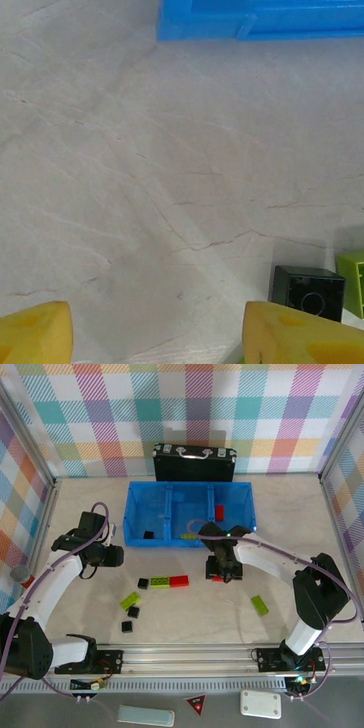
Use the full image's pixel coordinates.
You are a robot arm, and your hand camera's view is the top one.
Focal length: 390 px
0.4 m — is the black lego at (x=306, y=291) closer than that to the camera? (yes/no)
Yes.
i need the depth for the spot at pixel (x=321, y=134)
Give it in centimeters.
23
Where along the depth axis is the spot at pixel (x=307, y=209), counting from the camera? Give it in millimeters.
229
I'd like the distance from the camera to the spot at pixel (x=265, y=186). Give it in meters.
0.23
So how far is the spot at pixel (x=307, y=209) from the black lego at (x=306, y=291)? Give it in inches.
2
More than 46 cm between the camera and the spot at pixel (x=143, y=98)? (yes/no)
No.
